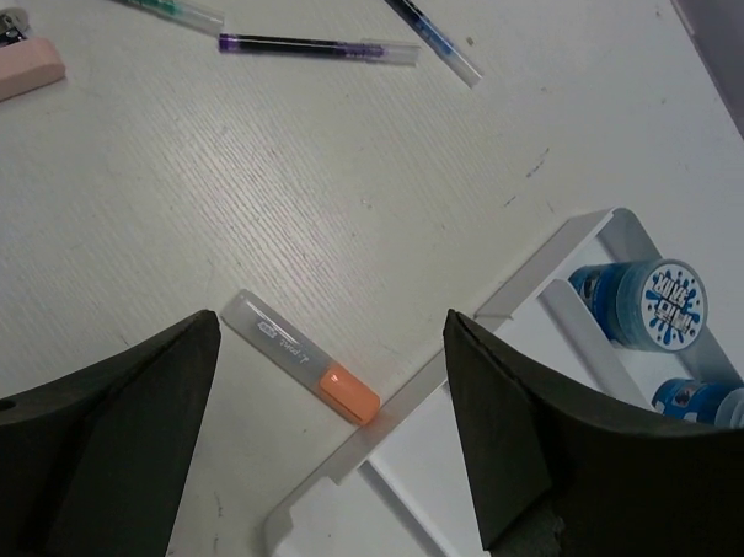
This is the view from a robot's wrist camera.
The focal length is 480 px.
[INFO] the highlighter at (x=247, y=316) forward offset from the jaw tips along the tool axis: 8.4 cm
[INFO] the round blue can at (x=647, y=305) from gripper fingertips: 26.1 cm
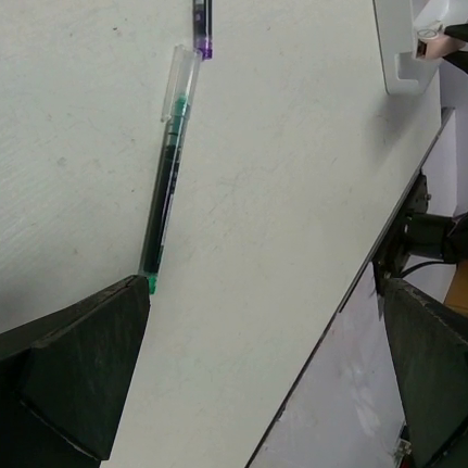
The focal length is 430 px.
[INFO] the purple-tipped dark pen at (x=206, y=14) forward offset from the jaw tips along the tool axis: 17.2 cm
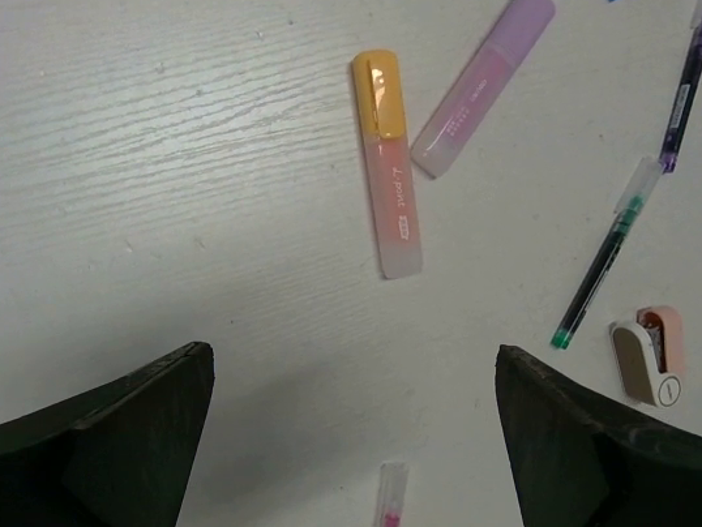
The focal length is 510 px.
[INFO] the highlighter at (x=377, y=88) forward offset from the jaw tips along the tool axis: 16.4 cm
